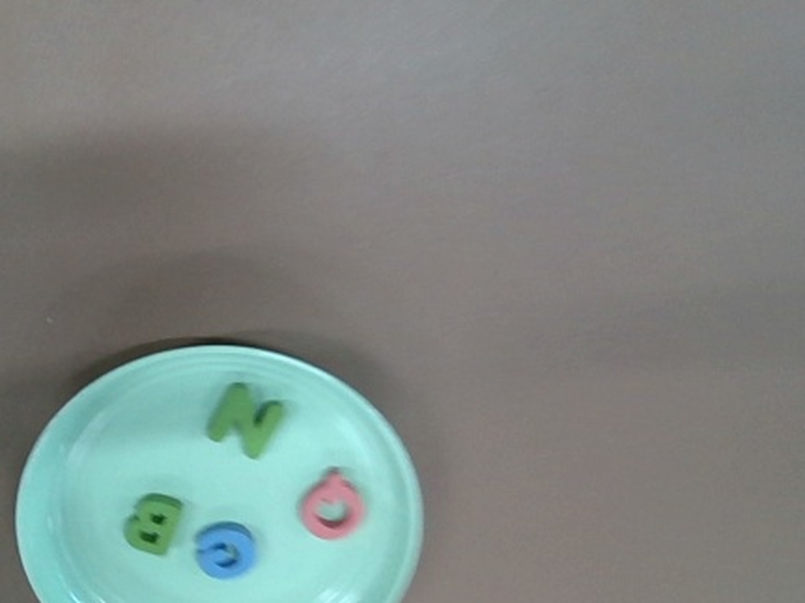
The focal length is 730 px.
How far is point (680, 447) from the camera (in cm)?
38.7
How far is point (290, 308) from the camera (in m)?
0.348
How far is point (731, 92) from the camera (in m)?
0.326
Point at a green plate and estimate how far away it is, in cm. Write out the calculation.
Position in the image: (133, 594)
Endpoints: (17, 519), (421, 519)
Size in pixels = 421 - 17 = 404 px
Actual size ≈ 19.7 cm
Depth = focal length × actual size / size in pixels = 730 × 19.7 / 404 = 35.6 cm
